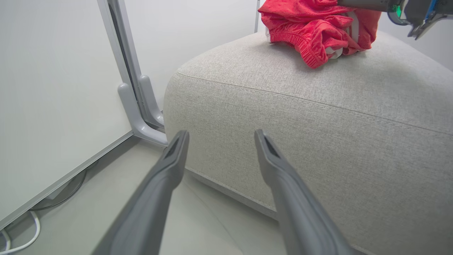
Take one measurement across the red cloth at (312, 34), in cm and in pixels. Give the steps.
Actual span: about 17.3 cm
Edge pixels: (270, 34), (375, 34)
Span in the image = 375 - 270 = 105 px
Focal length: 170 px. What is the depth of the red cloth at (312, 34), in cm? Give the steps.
Distance from the camera = focal length * actual span / span in the image = 170 * 17.3 / 105 = 28.0 cm
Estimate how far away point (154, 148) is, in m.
0.633
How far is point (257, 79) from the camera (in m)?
0.270
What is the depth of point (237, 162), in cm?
30.7
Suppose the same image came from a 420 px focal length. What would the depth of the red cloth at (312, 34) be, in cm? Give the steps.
Distance from the camera = focal length * actual span / span in the image = 420 * 17.3 / 105 = 69.2 cm
